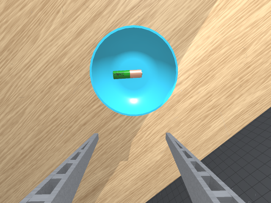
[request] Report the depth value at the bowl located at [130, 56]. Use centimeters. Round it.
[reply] 21 centimeters
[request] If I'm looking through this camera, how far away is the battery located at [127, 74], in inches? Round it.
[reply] 8 inches
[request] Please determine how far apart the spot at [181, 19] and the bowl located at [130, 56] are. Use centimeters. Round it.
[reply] 11 centimeters
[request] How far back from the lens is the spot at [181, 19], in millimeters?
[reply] 206 millimeters
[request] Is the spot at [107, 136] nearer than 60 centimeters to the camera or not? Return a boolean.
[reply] true
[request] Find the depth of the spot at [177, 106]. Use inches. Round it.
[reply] 9 inches
